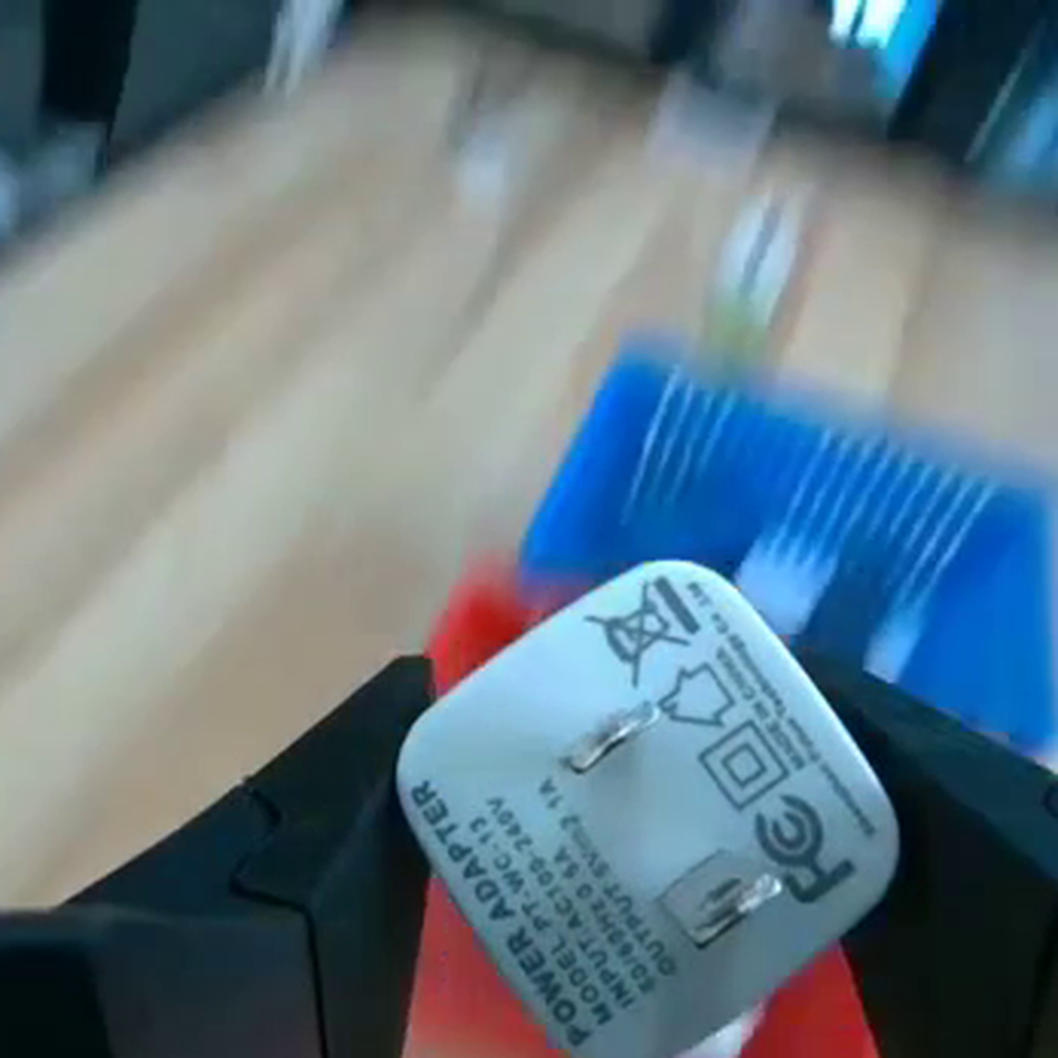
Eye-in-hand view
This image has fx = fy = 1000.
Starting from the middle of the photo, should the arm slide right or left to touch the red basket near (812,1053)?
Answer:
right
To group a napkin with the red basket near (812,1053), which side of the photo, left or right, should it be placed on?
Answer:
right
